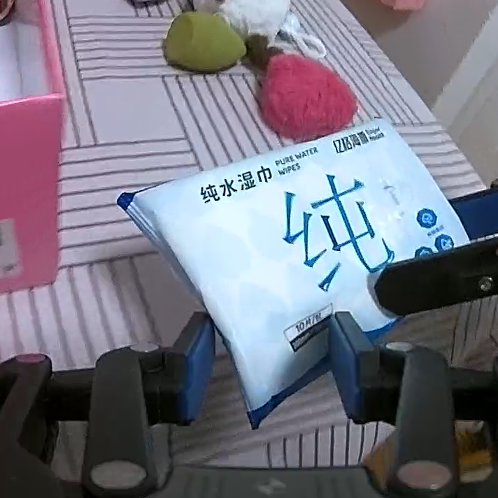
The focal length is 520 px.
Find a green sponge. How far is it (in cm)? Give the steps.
Position in the image: (201, 43)
Edges: (166, 35), (245, 51)
Apparent size = sqrt((245 - 166)^2 + (51 - 35)^2) = 81 px
Physical size: about 5.6 cm
Distance = focal length * physical size / apparent size = 520 * 5.6 / 81 = 36.0 cm
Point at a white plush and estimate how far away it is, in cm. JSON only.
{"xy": [256, 5], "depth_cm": 35.2}
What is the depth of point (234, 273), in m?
0.155
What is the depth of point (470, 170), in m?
0.381
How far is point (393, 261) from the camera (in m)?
0.184
